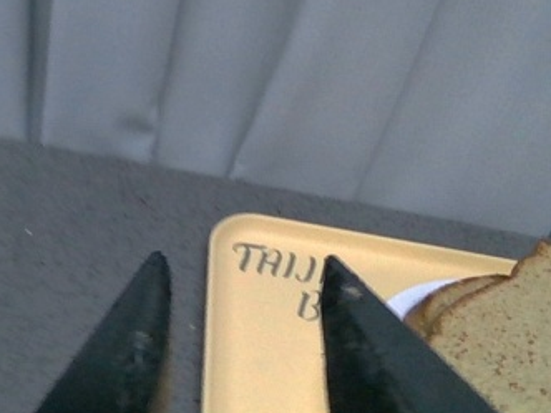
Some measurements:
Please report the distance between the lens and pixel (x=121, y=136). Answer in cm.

47.9 centimeters.

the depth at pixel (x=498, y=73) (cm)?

45.9 centimeters.

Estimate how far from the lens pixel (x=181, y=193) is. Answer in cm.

48.2 centimeters.

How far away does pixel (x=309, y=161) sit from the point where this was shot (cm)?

49.6 centimeters.

